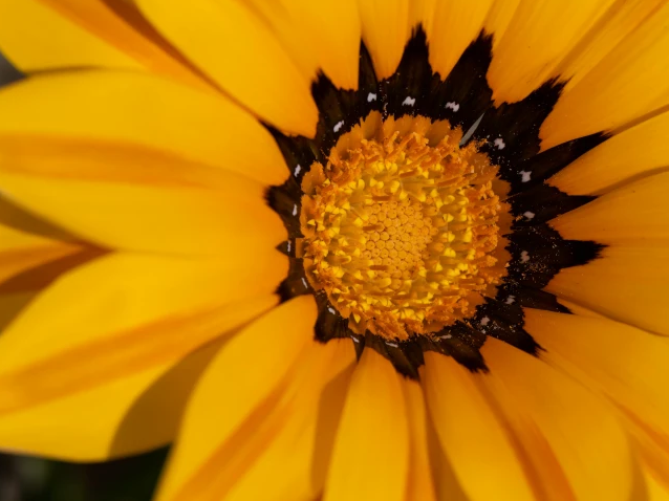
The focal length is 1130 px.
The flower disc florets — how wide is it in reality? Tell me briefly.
Looks like 2.0 cm.
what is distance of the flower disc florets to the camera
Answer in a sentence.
It's roughly 11.2 cm from the lens.
